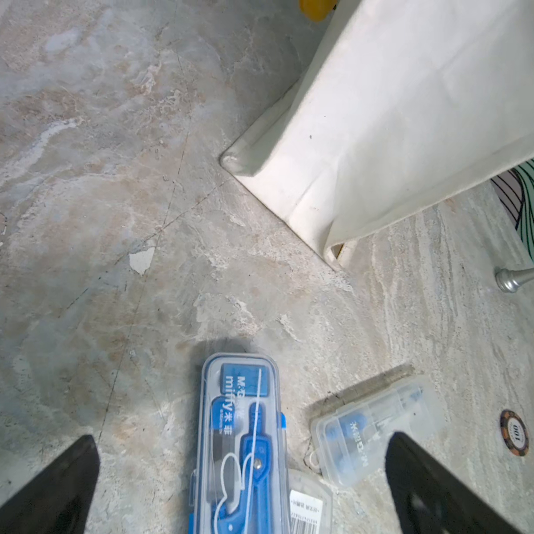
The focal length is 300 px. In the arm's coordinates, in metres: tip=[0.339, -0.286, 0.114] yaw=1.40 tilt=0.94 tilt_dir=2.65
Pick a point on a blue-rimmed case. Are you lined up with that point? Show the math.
Blue-rimmed case: pixel (237, 494)
Spot straight below the gripper: (176, 426)
Offset right in the image ≈ 0.031 m
Offset up in the image ≈ -0.031 m
Image right, in the arm's axes = (cos(yaw), sin(yaw)) = (cos(1.40), sin(1.40)) = (0.170, 0.985)
Image up, in the arm's axes = (-sin(yaw), cos(yaw)) = (-0.985, 0.170)
Move = offset right × image right + offset up × image up = 0.031 × (0.170, 0.985) + (-0.031) × (-0.985, 0.170) = (0.036, 0.025) m
Goal = tip + move = (0.339, -0.286) + (0.036, 0.025) = (0.375, -0.261) m
Length of the move = √(0.036² + 0.025²) = 0.044 m
Lined up (within 0.02 m)? 0.044 ≥ 0.02, so no
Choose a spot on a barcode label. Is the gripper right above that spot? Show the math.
Barcode label: pixel (306, 507)
Spot straight below the gripper: (176, 426)
Offset right in the image ≈ 0.080 m
Offset up in the image ≈ -0.043 m
Image right, in the arm's axes = (cos(yaw), sin(yaw)) = (cos(1.40), sin(1.40)) = (0.170, 0.985)
Image up, in the arm's axes = (-sin(yaw), cos(yaw)) = (-0.985, 0.170)
Move = offset right × image right + offset up × image up = 0.080 × (0.170, 0.985) + (-0.043) × (-0.985, 0.170) = (0.056, 0.071) m
Goal = tip + move = (0.339, -0.286) + (0.056, 0.071) = (0.395, -0.215) m
Length of the move = √(0.056² + 0.071²) = 0.090 m
Lined up (within 0.02 m)? 0.090 ≥ 0.02, so no
